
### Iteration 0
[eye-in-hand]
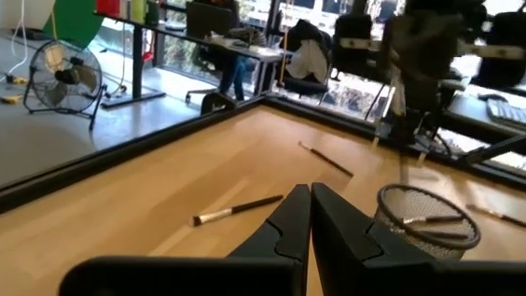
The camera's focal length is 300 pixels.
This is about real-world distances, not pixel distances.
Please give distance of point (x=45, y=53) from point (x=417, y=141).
2.712 m
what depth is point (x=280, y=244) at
0.063 m
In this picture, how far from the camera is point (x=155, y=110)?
2.943 m

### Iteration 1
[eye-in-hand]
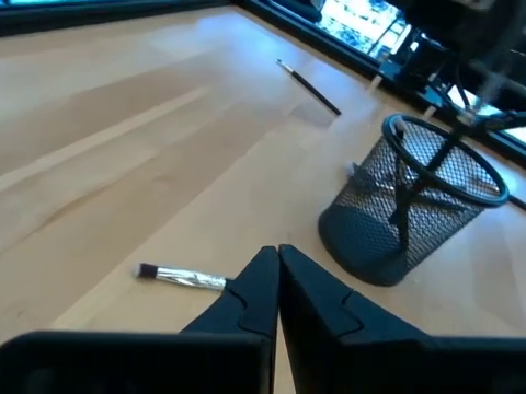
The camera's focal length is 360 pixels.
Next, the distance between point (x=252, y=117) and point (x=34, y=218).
0.254 m
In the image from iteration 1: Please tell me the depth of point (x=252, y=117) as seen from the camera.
0.395 m

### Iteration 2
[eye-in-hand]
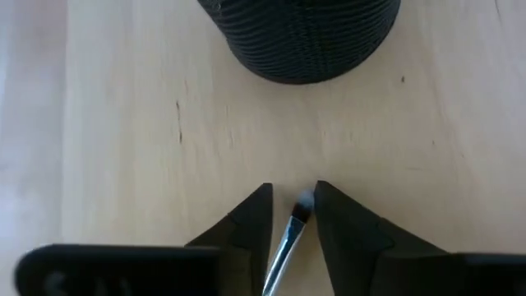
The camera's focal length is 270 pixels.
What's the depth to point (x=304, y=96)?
0.105 m
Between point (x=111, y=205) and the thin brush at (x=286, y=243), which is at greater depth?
point (x=111, y=205)
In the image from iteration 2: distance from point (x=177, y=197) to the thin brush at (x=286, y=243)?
0.050 m
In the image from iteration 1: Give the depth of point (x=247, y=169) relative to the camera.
0.320 m
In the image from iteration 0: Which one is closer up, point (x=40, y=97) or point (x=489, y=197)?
point (x=489, y=197)
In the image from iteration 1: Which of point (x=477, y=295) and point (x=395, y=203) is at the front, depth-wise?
point (x=395, y=203)
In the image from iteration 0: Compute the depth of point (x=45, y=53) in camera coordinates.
2.349 m
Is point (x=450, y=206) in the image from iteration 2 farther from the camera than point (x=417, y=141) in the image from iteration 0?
no
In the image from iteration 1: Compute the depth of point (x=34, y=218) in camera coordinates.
0.195 m
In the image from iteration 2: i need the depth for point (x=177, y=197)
0.113 m
